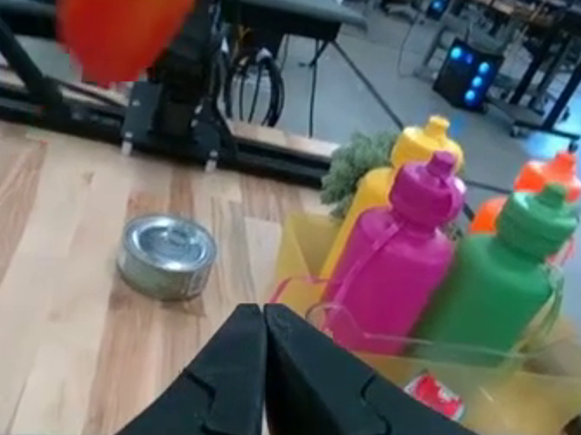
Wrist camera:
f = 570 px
How much distance separates the camera from the small tin can at pixel <169, 253>?
0.490 m.
Grasp planning: width of the small tin can at pixel <169, 253>?
0.081 m.
